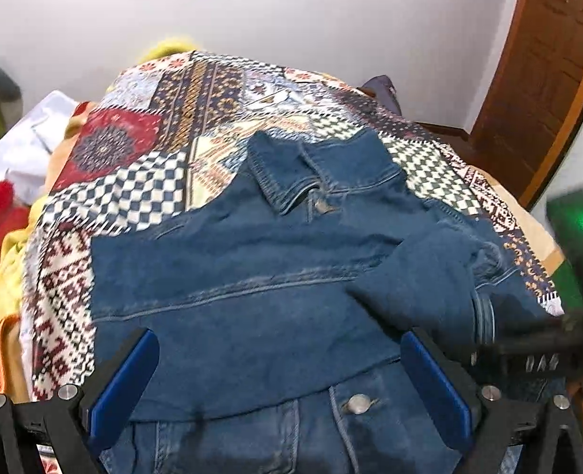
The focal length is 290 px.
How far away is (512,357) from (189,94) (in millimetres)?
622

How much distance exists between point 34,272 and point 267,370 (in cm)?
27.8

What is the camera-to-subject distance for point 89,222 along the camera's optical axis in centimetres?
29.4

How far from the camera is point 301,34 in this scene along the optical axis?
123.8cm

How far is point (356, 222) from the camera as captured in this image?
314 millimetres

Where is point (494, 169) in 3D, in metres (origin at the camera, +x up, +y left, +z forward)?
(0.516, -1.517, 1.754)

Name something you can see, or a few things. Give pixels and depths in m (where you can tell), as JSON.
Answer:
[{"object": "blue denim jacket", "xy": [279, 274], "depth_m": 0.266}, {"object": "wooden door", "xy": [550, 61]}, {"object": "patterned patchwork bedspread", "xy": [194, 132]}]

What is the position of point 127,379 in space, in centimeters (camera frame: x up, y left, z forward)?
(-4.5, 5.2, 7.4)

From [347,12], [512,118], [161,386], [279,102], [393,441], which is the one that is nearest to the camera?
[393,441]

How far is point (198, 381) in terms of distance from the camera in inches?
8.29

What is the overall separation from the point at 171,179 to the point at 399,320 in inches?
12.33

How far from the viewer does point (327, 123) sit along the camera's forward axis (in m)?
0.447

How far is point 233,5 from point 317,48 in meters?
0.503

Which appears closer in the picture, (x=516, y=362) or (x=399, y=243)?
(x=516, y=362)

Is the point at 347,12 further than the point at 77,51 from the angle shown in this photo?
Yes

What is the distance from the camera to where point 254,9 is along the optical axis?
1.077 meters

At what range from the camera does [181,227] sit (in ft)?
1.025

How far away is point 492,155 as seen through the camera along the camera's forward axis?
1.757 meters
